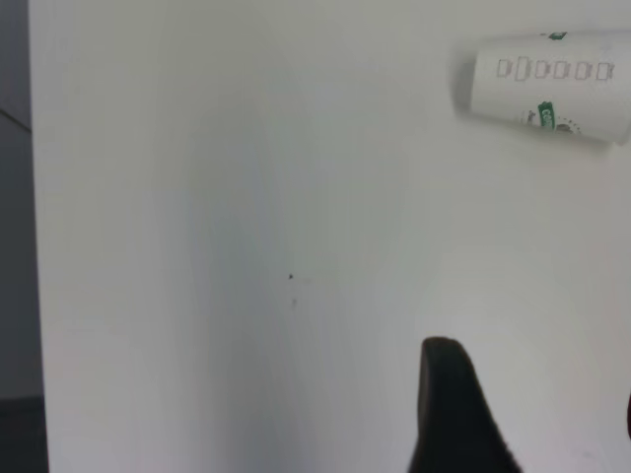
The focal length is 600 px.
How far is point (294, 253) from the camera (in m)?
0.52
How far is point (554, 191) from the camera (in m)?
0.51
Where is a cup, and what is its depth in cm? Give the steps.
Pixel: (547, 87)
Opposite edges: (541, 33), (541, 129)
Span in pixels = 129 − 33 = 96 px
True span ≈ 7.2 cm
Distance from the camera = focal length × true span ÷ span in pixels = 600 × 7.2 ÷ 96 = 45.0 cm
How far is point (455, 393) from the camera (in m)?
0.10
